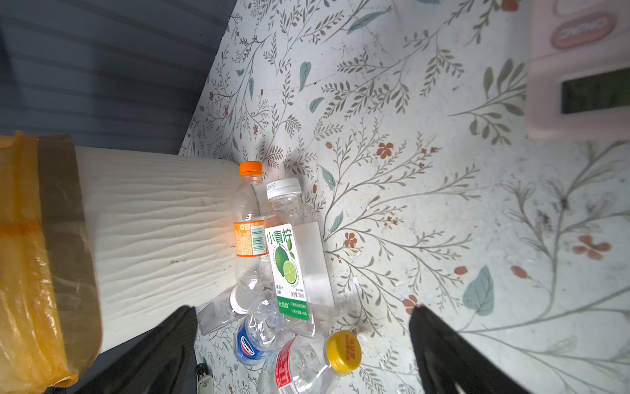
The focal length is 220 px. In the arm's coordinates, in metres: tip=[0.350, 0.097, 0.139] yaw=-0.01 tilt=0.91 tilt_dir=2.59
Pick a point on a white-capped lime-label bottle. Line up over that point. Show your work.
White-capped lime-label bottle: at (281, 241)
Spot straight below the gripper: (415, 253)
Error right in the picture: about -0.125 m
Error up in the picture: about -0.006 m (measured in the arm's xy plane; from this camera angle, the point appears above the landing spot)
Picture right, in the arm's axes = (cos(yaw), sin(yaw)) = (cos(-0.01), sin(-0.01)) = (1.000, -0.010)
Picture up, in the arm's axes = (-sin(yaw), cos(yaw)) = (0.010, 1.000)
Move = error right * picture right + error up * picture up = -0.125 * (1.000, -0.010) + (-0.006) * (0.010, 1.000) = (-0.125, -0.005) m
Goal = tip + move = (0.350, 0.097) + (-0.125, -0.005) = (0.225, 0.092) m
Distance to move = sqrt((-0.125)^2 + (-0.005)^2) = 0.125 m
Lined up already (within 0.02 m)? 0.125 >= 0.02, so no
